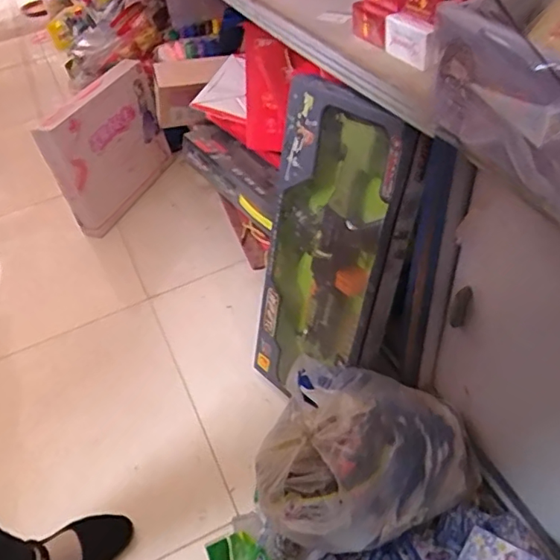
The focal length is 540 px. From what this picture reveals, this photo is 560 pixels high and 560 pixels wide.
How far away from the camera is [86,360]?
3.898ft

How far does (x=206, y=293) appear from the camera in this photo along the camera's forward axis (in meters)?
1.332

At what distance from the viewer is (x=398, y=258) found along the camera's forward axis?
77.9 cm

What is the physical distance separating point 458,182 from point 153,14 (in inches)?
44.19

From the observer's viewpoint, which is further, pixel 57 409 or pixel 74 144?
pixel 74 144

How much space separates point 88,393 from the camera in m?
1.136

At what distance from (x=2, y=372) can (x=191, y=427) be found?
44.9cm

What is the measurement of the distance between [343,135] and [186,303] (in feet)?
2.164

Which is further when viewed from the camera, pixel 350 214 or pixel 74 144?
pixel 74 144

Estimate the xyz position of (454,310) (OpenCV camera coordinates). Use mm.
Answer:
(242, 43, 751)

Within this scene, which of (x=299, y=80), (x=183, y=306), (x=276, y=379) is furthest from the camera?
(x=183, y=306)

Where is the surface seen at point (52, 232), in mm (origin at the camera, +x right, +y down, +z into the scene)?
(-655, -136, 1560)

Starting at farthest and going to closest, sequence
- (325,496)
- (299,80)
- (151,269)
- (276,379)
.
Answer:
(151,269) → (276,379) → (299,80) → (325,496)

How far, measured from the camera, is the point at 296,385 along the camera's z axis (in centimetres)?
82.7

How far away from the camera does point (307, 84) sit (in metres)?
0.776

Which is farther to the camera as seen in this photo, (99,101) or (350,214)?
(99,101)

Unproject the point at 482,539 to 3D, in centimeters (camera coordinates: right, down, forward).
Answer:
(25.9, 33.2, 69.3)

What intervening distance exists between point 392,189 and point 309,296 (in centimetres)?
27.8

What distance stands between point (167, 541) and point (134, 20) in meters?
1.232

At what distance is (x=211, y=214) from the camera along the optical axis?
144.9 cm

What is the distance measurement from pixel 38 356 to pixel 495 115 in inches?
42.68

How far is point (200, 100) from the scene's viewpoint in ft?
3.631

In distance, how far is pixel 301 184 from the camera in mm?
859
